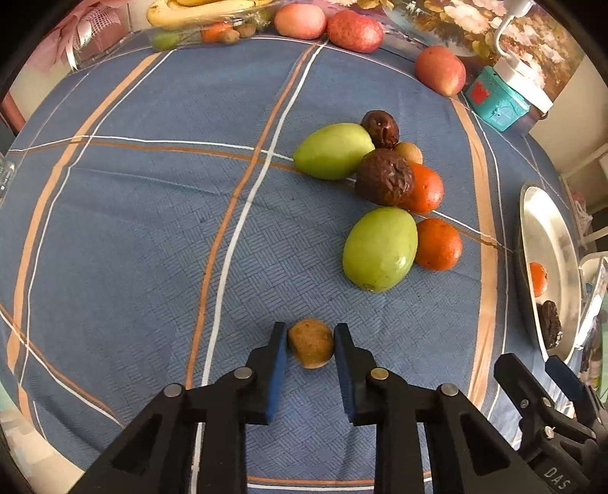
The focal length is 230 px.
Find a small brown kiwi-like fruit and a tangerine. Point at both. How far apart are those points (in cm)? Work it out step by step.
Small brown kiwi-like fruit: at (311, 338), depth ≈ 11.2 cm
Tangerine: at (440, 244), depth ≈ 12.6 cm
Offset across the image ≈ 9.3 cm
Depth offset = 12.6 − 11.2 = 1.4 cm
Straight-line distance = √(offset across the image² + depth offset²) = √(9.3² + 1.4²) = 9.4 cm
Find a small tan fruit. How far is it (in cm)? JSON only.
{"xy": [410, 151], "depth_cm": 14.7}
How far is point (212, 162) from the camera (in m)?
0.14
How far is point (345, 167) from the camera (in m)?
0.13
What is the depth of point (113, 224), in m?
0.12
